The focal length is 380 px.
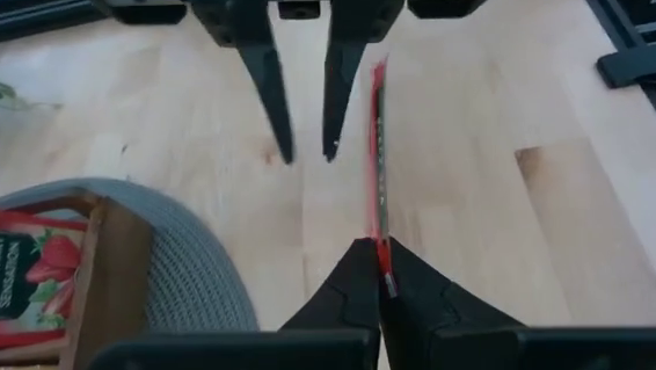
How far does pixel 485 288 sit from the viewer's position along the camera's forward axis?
0.659 feet

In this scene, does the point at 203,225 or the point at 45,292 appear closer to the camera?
the point at 45,292

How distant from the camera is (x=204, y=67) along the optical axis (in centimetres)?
34.6

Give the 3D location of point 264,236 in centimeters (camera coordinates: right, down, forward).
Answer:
(-4.1, 3.3, 24.6)

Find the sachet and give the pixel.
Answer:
(374, 167)

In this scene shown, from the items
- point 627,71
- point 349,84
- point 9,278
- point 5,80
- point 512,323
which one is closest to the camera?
point 512,323

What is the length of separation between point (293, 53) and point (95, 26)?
0.845 ft

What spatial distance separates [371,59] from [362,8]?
16.5 cm

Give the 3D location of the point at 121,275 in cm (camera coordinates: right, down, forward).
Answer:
(-12.3, 5.4, 22.4)

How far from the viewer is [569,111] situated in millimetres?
243

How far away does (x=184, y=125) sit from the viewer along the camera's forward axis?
0.314 m

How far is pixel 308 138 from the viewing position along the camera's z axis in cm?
27.9

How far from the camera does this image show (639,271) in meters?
0.188

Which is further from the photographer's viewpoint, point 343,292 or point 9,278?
point 9,278

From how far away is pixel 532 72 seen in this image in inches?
10.45

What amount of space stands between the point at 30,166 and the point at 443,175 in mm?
344

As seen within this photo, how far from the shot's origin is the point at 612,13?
27.6 centimetres

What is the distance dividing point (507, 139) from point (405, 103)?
75 mm
